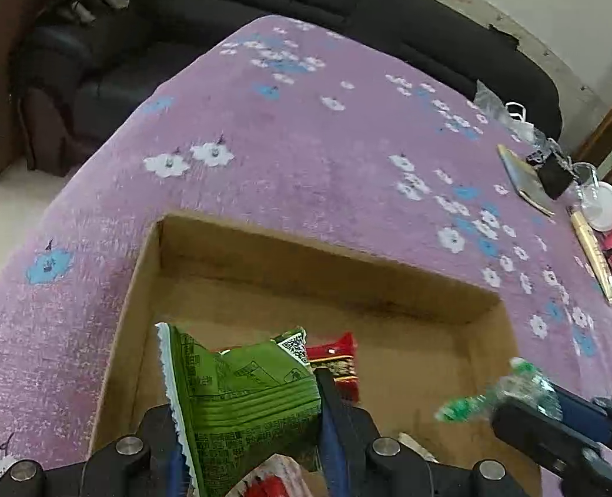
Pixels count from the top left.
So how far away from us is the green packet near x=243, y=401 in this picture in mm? 88 millimetres.
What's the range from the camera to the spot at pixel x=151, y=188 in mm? 190 millimetres.
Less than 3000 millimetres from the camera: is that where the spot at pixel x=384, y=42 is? Yes.
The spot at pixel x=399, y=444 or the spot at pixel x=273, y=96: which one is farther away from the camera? The spot at pixel x=273, y=96.
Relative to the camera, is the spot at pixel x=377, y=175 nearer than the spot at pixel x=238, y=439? No.
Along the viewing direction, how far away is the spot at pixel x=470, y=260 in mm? 271 millimetres.
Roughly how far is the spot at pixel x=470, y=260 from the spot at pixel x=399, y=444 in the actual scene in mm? 226 millimetres.
